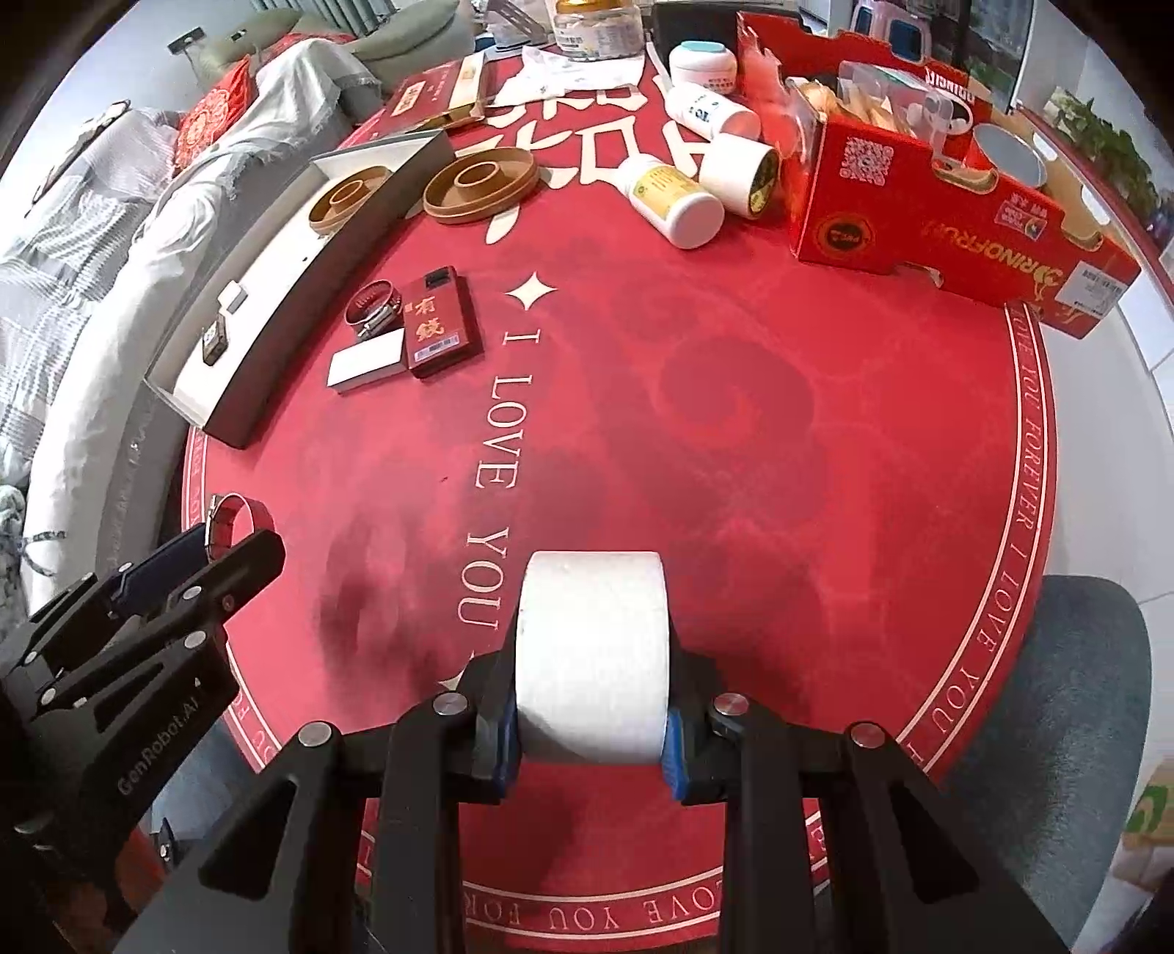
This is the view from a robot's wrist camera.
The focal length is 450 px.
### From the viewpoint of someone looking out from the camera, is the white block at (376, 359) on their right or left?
left

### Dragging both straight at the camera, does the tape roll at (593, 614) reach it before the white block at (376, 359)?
yes

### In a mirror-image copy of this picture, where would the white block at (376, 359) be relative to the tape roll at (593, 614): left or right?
right

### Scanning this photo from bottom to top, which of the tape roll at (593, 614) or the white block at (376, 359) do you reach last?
the white block

